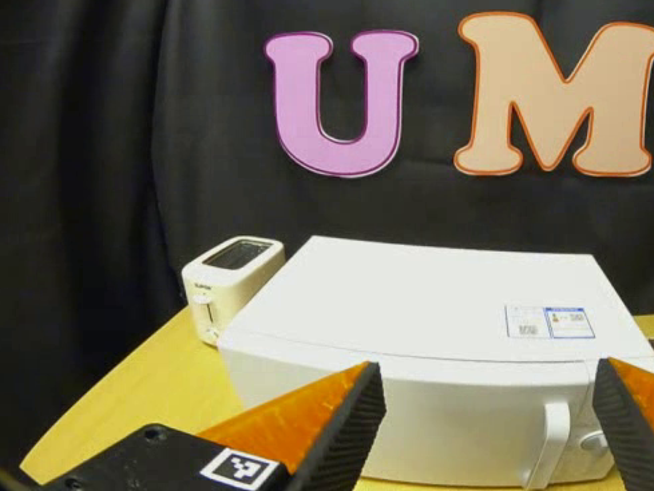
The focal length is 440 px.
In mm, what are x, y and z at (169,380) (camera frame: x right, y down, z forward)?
(-285, 258, 658)

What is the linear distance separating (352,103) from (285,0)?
28.5 centimetres

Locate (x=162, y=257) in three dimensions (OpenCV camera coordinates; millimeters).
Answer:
(-425, 49, 1033)

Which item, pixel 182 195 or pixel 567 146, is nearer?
pixel 567 146

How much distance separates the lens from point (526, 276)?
1.504ft

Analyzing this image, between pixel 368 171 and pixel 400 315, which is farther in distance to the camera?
pixel 368 171

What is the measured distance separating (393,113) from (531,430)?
59.9cm

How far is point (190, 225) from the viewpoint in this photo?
3.136ft

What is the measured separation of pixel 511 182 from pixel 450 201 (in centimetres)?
11.5

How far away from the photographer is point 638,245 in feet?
2.006

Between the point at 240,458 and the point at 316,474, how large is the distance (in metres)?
0.019

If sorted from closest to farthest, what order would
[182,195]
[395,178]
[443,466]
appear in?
1. [443,466]
2. [395,178]
3. [182,195]

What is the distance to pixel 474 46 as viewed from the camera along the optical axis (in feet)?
1.962

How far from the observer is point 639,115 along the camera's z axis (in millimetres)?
527

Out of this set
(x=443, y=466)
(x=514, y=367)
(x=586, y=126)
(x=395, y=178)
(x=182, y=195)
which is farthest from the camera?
(x=182, y=195)

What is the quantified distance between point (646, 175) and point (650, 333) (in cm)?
34.1

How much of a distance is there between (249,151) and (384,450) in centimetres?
67.7

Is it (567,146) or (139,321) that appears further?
(139,321)

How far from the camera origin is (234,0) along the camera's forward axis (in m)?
0.759

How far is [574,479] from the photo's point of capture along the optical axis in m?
0.350

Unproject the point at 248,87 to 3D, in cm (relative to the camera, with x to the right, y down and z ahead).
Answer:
(-18.1, -34.5, 81.2)

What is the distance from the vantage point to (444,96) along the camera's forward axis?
0.654 meters

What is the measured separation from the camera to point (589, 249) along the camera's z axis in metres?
0.655
